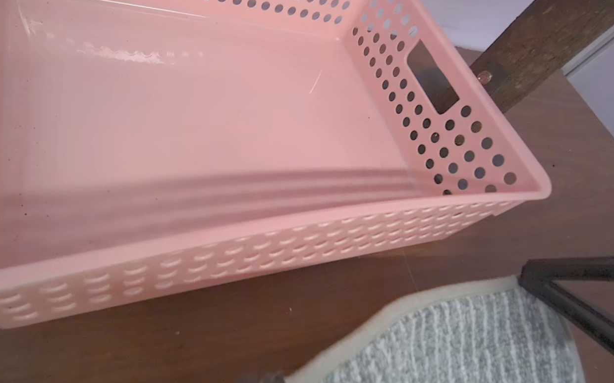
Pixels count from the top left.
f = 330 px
Would you say point (58, 229) or point (585, 16) is farther from the camera?
point (585, 16)
Quick one: depth of point (470, 31)?
0.556 m
Could you estimate how far point (231, 198) is from the camera?
0.228 m
So how far away from us is point (479, 179) in this picture?
0.272 m
Compared with point (571, 194), is point (23, 147) closer to the camera?
yes
How far is point (231, 198) away from point (479, 179)?
0.186 m
If you stretched a string from point (23, 147) straight to point (585, 16), how long would it be?
0.407 m
